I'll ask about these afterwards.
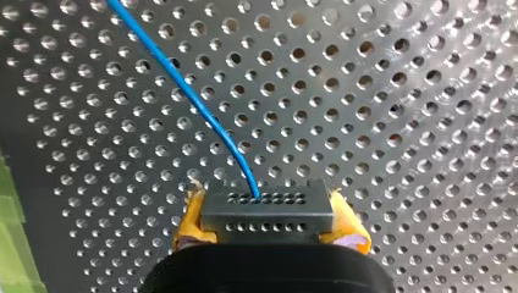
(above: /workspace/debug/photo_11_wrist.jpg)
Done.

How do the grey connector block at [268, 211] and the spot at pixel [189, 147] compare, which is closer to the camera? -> grey connector block at [268, 211]
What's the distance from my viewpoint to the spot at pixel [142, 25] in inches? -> 9
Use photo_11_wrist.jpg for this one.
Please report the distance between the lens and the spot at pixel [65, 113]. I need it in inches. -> 10
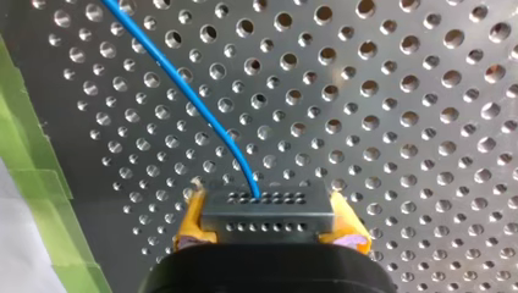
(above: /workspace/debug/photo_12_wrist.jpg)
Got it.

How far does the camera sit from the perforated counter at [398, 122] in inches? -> 8
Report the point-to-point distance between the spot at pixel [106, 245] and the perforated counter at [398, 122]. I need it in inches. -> 9
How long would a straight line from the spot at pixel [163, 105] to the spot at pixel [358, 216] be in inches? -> 6
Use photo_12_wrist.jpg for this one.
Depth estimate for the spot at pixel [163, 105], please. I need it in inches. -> 9
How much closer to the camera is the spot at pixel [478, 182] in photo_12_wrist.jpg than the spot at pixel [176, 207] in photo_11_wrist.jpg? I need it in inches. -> 3
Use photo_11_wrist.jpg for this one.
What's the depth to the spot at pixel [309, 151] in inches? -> 10
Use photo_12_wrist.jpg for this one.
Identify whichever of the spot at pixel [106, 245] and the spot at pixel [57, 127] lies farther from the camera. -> spot at pixel [106, 245]
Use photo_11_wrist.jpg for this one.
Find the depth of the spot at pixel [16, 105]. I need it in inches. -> 10
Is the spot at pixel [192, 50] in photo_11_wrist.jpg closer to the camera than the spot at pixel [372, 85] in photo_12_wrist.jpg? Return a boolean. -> false
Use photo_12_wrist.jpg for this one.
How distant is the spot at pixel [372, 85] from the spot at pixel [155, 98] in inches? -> 5
